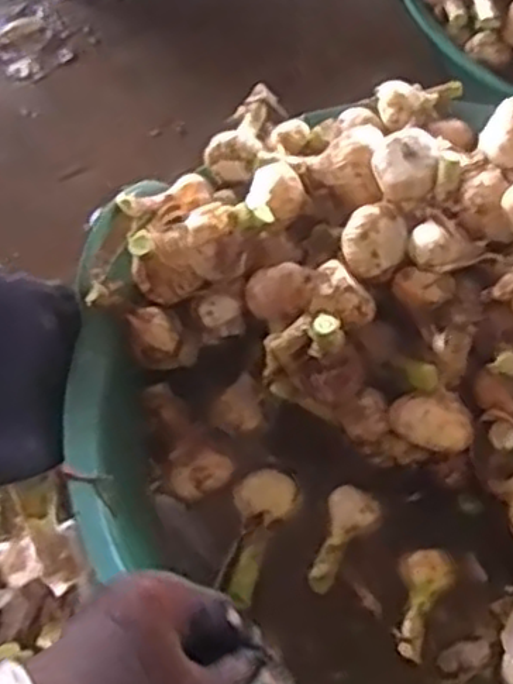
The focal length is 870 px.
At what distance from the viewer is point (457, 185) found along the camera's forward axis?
63.6cm

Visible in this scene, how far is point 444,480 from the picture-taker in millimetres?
664

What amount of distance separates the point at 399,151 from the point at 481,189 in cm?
7.1

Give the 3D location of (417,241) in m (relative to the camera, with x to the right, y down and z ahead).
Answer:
(0.121, -0.075, 0.636)

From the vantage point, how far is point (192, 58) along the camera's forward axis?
108.3cm

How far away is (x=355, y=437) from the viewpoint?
678 mm

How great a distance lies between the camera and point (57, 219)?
3.277 ft

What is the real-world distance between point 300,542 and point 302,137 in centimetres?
33.8

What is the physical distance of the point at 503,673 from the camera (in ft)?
2.03

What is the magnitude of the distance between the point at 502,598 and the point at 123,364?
333mm

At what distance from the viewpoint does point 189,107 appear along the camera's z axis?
1045mm

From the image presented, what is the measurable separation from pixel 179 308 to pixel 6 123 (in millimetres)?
471

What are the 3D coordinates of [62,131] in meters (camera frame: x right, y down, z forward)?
(-0.226, -0.251, 1.043)

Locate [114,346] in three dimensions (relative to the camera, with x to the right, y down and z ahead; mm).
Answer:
(-106, 0, 693)

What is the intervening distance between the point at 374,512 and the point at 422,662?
0.11 m

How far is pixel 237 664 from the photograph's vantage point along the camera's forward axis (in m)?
0.46

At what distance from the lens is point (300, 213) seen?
0.70 meters
